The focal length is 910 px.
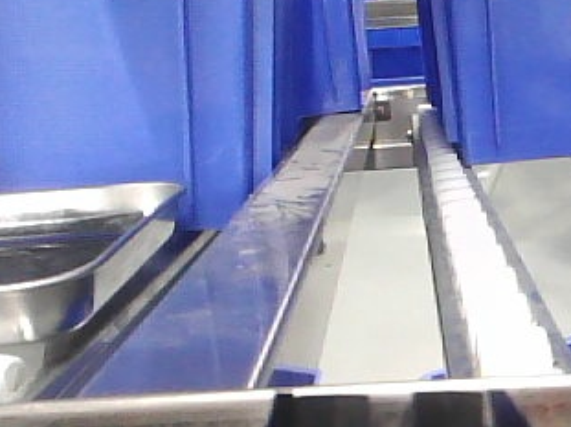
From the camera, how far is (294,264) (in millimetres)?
340

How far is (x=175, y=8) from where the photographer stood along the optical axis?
18.59 inches

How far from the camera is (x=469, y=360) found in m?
0.27

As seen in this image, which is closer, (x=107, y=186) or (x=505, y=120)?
(x=107, y=186)

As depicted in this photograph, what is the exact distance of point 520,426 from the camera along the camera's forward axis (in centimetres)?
9.8

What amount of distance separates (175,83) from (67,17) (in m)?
0.06

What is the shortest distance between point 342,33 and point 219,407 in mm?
714

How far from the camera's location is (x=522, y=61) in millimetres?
646

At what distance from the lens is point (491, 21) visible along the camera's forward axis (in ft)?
2.10

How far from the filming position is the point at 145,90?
1.575 feet

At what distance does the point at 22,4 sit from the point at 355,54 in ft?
1.47

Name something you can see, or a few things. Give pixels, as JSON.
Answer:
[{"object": "roller lanes", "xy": [478, 273]}]

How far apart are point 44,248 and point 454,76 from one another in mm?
345

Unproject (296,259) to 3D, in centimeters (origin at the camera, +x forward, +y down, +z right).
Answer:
(34.8, 1.8, 0.4)

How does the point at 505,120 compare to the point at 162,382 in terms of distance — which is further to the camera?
the point at 505,120

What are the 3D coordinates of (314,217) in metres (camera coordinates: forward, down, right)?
(0.403, 0.002, 0.013)

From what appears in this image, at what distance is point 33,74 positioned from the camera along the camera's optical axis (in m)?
0.47
